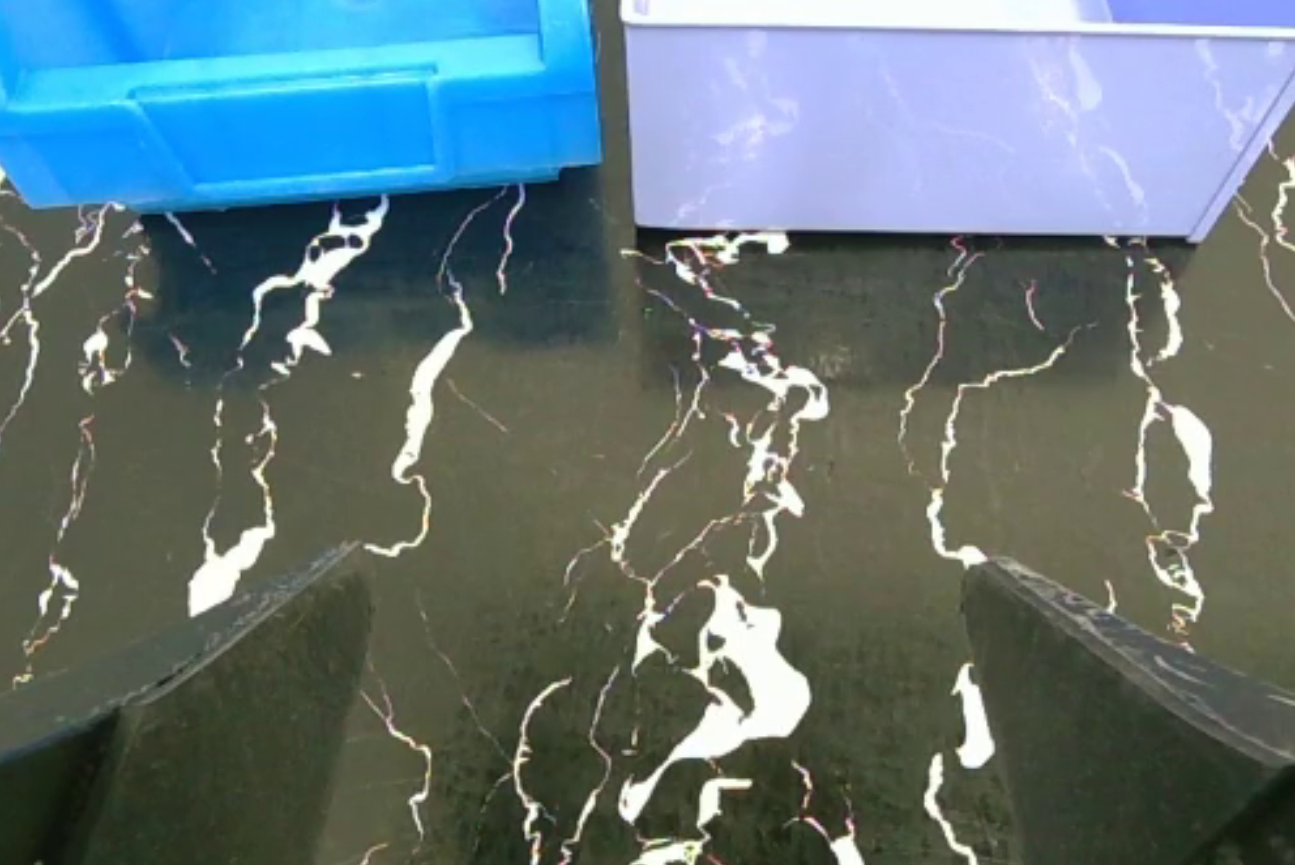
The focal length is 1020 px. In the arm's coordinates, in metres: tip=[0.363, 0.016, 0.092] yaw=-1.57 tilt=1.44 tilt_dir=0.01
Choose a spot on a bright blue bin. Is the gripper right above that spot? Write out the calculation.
Bright blue bin: at (189, 11)
Spot straight below the gripper: (678, 753)
Error right in the picture ~ -0.168 m
Error up in the picture ~ 0.240 m
Picture right, in the arm's axes = (cos(yaw), sin(yaw)) = (cos(-1.57), sin(-1.57)) = (0.001, -1.000)
Picture up, in the arm's axes = (-sin(yaw), cos(yaw)) = (1.000, 0.001)
Move = error right * picture right + error up * picture up = -0.168 * (0.001, -1.000) + 0.240 * (1.000, 0.001) = (0.240, 0.168) m
Target = tip + move = (0.363, 0.016) + (0.240, 0.168) = (0.603, 0.184) m
Length of the move = sqrt(0.240**2 + 0.168**2) = 0.293 m
Lined up (within 0.02 m)? 0.293 >= 0.02, so no
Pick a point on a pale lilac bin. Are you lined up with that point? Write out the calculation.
Pale lilac bin: at (936, 24)
Spot straight below the gripper: (678, 753)
Error right in the picture ~ 0.057 m
Error up in the picture ~ 0.145 m
Picture right, in the arm's axes = (cos(yaw), sin(yaw)) = (cos(-1.57), sin(-1.57)) = (0.001, -1.000)
Picture up, in the arm's axes = (-sin(yaw), cos(yaw)) = (1.000, 0.001)
Move = error right * picture right + error up * picture up = 0.057 * (0.001, -1.000) + 0.145 * (1.000, 0.001) = (0.145, -0.057) m
Target = tip + move = (0.363, 0.016) + (0.145, -0.057) = (0.508, -0.041) m
Length of the move = sqrt(0.145**2 + (-0.057)**2) = 0.156 m
Lined up (within 0.02 m)? 0.156 >= 0.02, so no
